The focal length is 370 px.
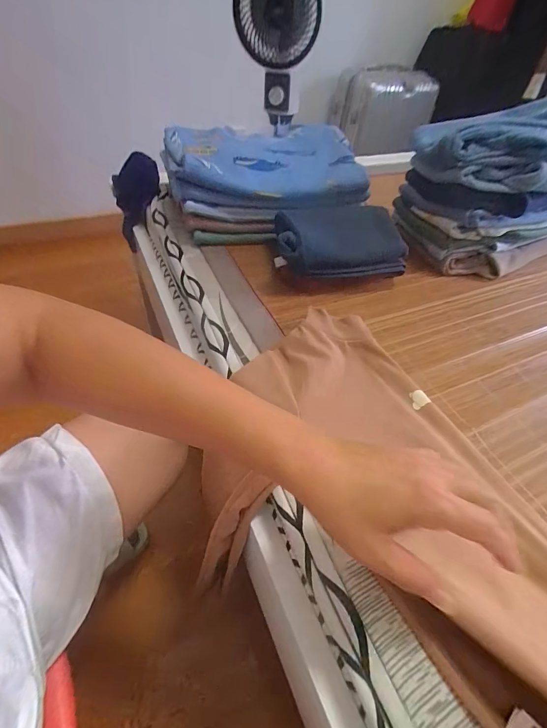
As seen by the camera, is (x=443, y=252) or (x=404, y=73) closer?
(x=443, y=252)

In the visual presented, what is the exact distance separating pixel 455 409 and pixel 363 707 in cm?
31.9

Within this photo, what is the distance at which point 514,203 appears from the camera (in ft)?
1.934

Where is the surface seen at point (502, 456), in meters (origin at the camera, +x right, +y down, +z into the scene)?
(0.267, 0.108, 0.429)

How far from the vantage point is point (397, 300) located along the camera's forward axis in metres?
0.611

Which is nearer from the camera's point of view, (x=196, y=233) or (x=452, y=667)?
(x=452, y=667)

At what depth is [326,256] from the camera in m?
0.580

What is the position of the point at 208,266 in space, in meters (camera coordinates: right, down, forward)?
(-0.112, -0.167, 0.630)

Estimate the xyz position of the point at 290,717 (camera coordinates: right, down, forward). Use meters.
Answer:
(0.027, 0.567, 0.588)

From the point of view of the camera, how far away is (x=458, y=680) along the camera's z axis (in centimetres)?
28.5

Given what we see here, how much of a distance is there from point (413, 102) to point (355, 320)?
1.297 metres

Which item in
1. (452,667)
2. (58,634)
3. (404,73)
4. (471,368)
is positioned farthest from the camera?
(404,73)

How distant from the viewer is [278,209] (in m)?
0.645

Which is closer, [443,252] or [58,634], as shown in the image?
[58,634]

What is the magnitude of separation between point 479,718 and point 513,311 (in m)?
0.557

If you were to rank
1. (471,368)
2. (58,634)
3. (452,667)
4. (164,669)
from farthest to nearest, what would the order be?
(164,669), (471,368), (58,634), (452,667)

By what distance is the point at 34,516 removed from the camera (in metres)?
0.400

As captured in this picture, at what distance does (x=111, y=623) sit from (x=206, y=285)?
0.589 metres

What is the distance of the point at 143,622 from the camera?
63.0cm

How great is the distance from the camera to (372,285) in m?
0.619

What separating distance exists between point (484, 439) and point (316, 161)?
557mm

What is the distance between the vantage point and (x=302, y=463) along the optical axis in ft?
0.768

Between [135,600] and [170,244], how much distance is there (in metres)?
0.632
